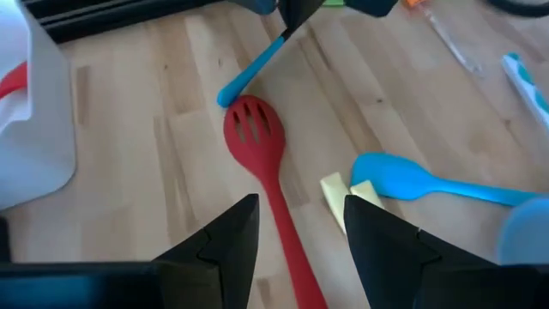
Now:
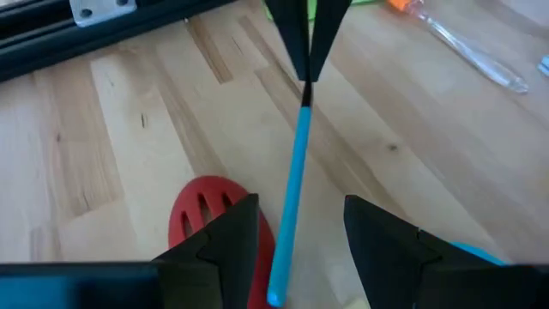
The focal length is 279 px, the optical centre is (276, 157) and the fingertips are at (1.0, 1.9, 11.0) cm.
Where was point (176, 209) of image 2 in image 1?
[230, 109]
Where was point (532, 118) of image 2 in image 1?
[480, 95]
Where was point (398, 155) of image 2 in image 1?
[382, 106]
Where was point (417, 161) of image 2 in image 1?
[393, 111]
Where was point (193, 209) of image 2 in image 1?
[241, 112]
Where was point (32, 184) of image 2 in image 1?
[151, 92]
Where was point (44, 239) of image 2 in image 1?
[161, 124]
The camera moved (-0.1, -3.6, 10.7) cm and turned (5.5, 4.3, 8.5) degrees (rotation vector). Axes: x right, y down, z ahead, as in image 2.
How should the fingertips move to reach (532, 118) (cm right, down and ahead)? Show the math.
In image 1: (480, 95)
Lens distortion: small
Without the rotation = (480, 95) rotated by (-5.5, -4.3, -8.5) degrees = (437, 99)
Disparity in x = 437 − 532 = -95 px
Pixels from centre = 437 − 276 = 161 px
Depth = (focal length × move right − pixels from centre × move ahead) ÷ disparity = (279 × (-0.1) − 161 × 10.7) ÷ (-95) = (-27.9 − 1722.7) ÷ (-95) = -1750.6 ÷ (-95) = 18.4 cm
Right of the camera ≈ 17.1 cm
Down from the camera ≈ -2.6 cm
From the fingertips = (right, down, depth) − fingertips = (17.1, -2.6, 18.4) − (1.0, 1.9, 11.0) = (16.1, -4.5, 7.4) cm
Between the fingers? no
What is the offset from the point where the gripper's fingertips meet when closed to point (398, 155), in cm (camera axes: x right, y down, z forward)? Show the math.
In image 1: (382, 106)
Lens distortion: small
Without the rotation = (382, 106) rotated by (-5.5, -4.3, -8.5) degrees = (351, 121)
Disparity in x = 351 − 398 = -47 px
Pixels from centre = 351 − 276 = 75 px
Depth = (focal length × move right − pixels from centre × move ahead) ÷ disparity = (279 × (-0.1) − 75 × 10.7) ÷ (-47) = (-27.9 − 802.5) ÷ (-47) = -830.4 ÷ (-47) = 17.7 cm
Right of the camera = (x − centre x) × depth ÷ focal length = (398 − 276) × 17.7 ÷ 279 = 7.7 cm
Down from the camera = (y − centre y) × depth ÷ focal length = (155 − 157) × 17.7 ÷ 279 = -0.1 cm
From the fingertips = (right, down, depth) − fingertips = (7.7, -0.1, 17.7) − (1.0, 1.9, 11.0) = (6.7, -2.0, 6.7) cm
Between the fingers? no
